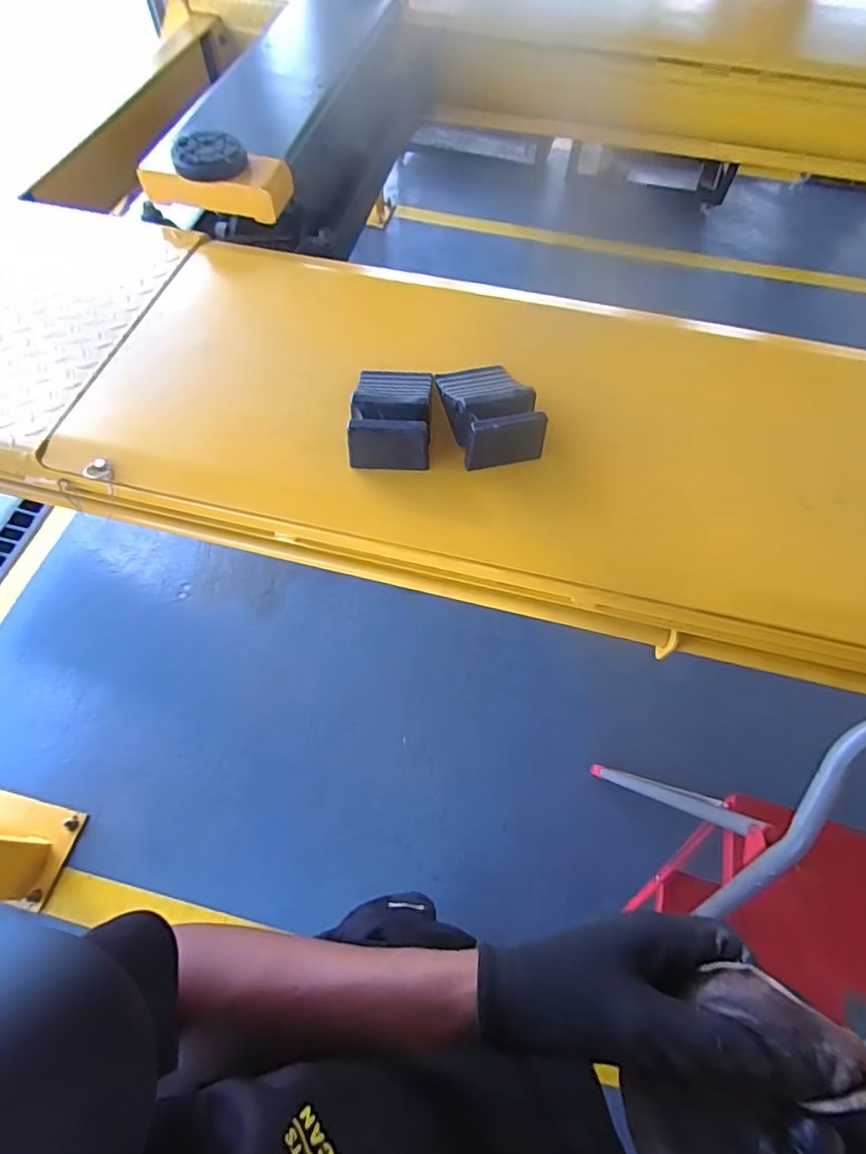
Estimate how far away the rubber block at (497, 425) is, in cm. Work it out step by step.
Edge pixels: (452, 432), (546, 416)
Real size ≈ 12.1 cm
Apparent size = √((546 − 452)² + (432 − 416)²) = 95 px
Focal length ≈ 540 px
Distance from the camera = focal length × real size ÷ apparent size = 540 × 12.1 ÷ 95 = 68.8 cm
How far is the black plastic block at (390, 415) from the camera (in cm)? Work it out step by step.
Edge pixels: (390, 372), (390, 470)
Real size ≈ 12.3 cm
Apparent size = 470 − 372 = 98 px
Distance from the camera = focal length × real size ÷ apparent size = 540 × 12.3 ÷ 98 = 67.8 cm
